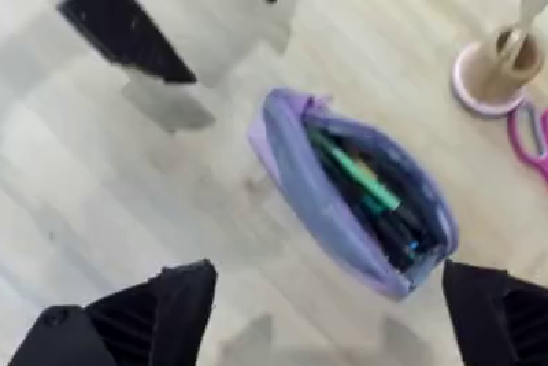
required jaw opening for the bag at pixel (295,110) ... 10.4cm.
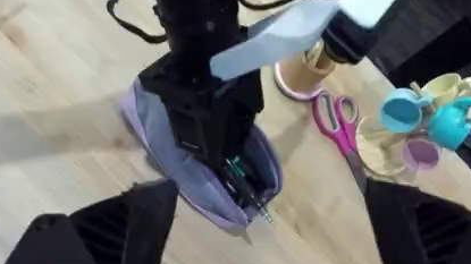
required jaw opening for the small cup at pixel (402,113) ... 5.3cm.
